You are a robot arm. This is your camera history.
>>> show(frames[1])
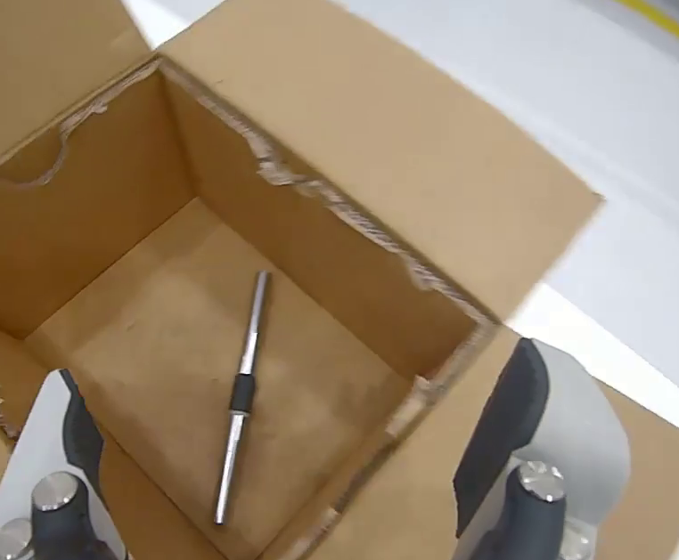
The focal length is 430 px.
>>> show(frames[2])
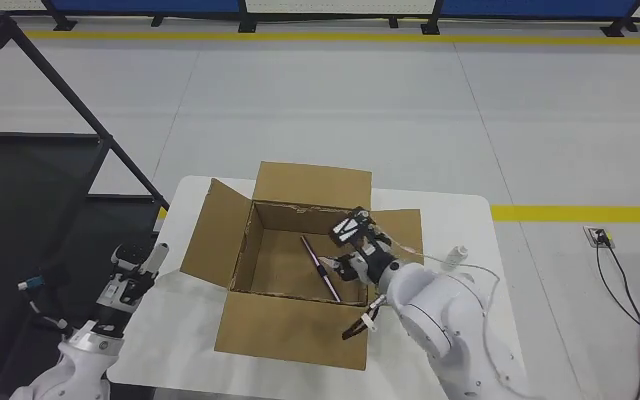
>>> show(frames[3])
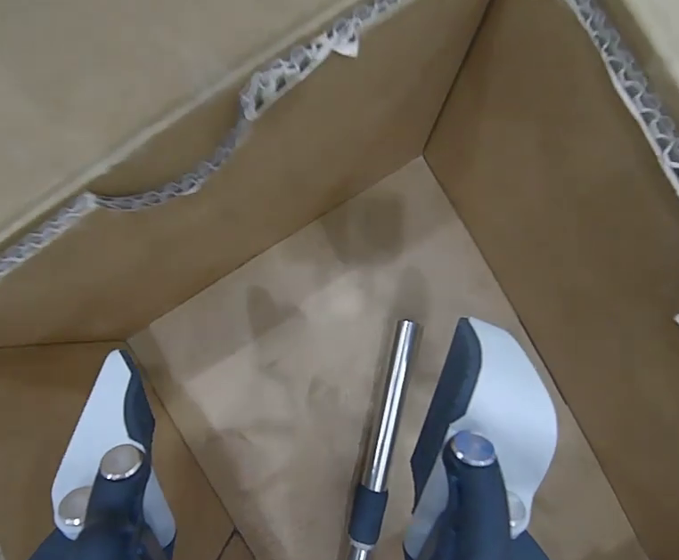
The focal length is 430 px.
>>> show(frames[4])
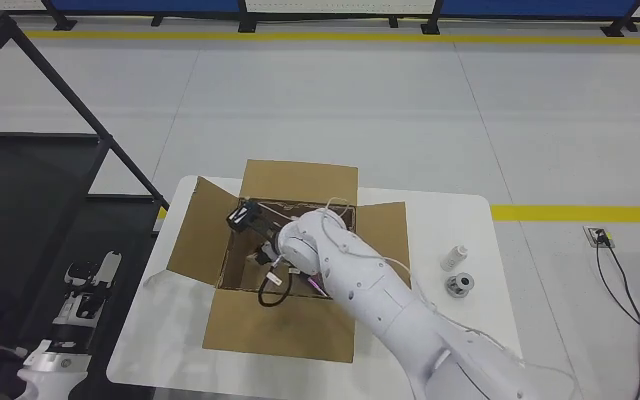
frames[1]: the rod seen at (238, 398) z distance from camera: 350 mm
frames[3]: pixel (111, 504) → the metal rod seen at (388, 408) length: 192 mm
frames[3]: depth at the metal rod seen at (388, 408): 248 mm
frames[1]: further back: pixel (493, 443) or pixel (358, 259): pixel (358, 259)
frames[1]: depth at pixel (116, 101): 309 mm
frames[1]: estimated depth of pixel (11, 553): 69 mm
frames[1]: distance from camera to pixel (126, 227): 390 mm
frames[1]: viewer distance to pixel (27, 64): 272 mm
